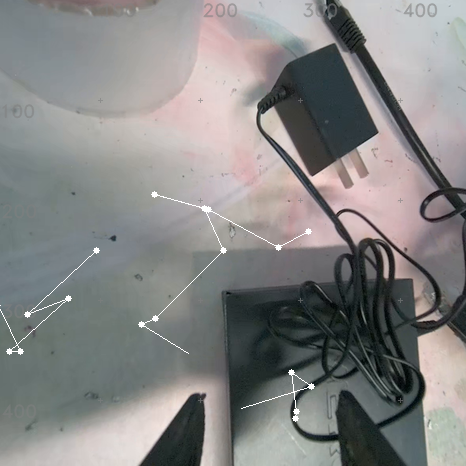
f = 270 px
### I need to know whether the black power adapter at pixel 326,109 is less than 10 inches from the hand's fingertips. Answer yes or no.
Yes.

